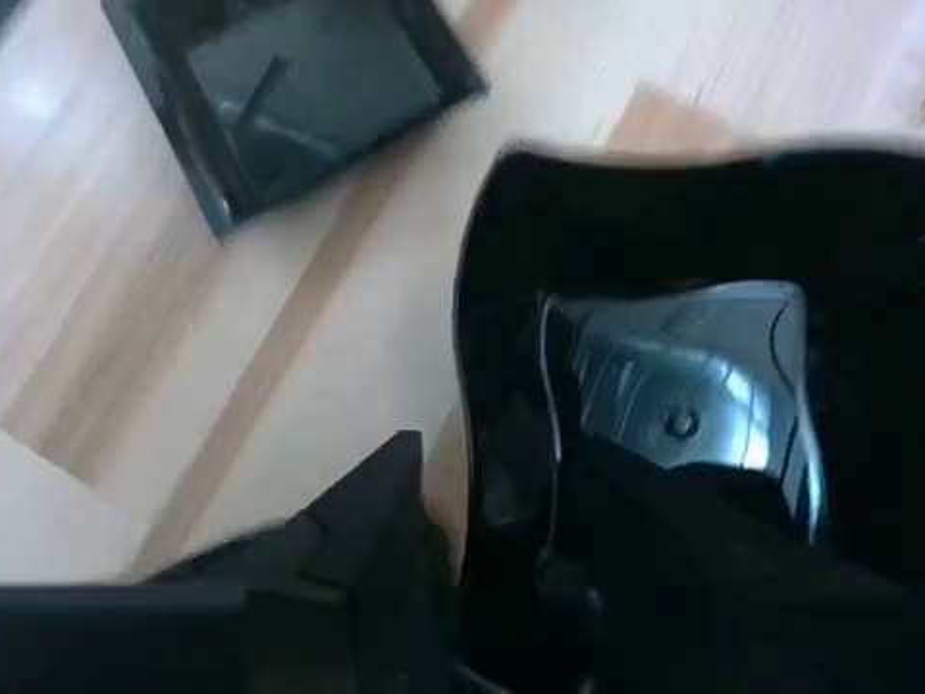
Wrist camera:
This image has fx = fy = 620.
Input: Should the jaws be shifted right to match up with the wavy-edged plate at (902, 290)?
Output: Yep.
